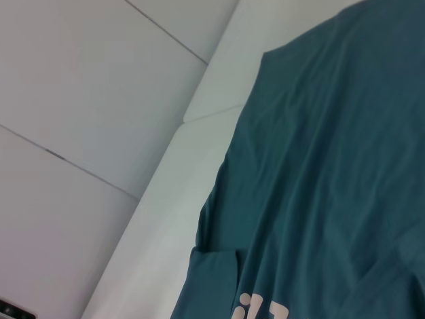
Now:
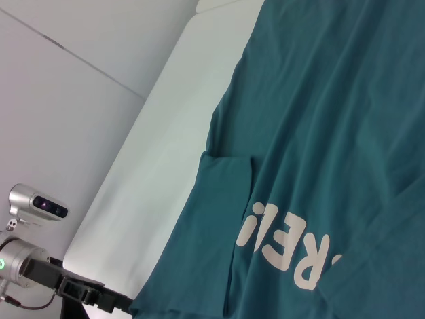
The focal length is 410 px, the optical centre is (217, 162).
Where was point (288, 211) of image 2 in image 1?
[272, 300]
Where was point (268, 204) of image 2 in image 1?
[253, 295]
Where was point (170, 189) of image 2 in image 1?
[163, 286]
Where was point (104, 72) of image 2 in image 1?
[99, 178]
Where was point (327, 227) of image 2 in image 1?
[306, 313]
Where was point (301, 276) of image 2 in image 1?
out of view
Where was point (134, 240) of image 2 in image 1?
out of view
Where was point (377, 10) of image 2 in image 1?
[331, 122]
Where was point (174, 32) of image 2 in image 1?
[163, 138]
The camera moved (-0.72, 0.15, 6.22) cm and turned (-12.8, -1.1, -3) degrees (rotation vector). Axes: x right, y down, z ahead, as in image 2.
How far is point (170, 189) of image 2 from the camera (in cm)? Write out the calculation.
Match in image 1: (163, 286)
Lens distortion: small
With the camera's turn undone = (163, 286) rotated by (12.8, 1.1, 3) degrees = (169, 188)
Shift in x = 169 - 170 = -1 px, too small to triangulate
Depth ≈ 65.0 cm
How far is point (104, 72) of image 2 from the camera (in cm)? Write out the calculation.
Match in image 1: (99, 178)
Lens distortion: small
With the camera's turn undone = (99, 178) rotated by (12.8, 1.1, 3) degrees = (107, 80)
Shift in y = 80 - 72 = 8 px, too small to triangulate
Depth ≈ 95.8 cm
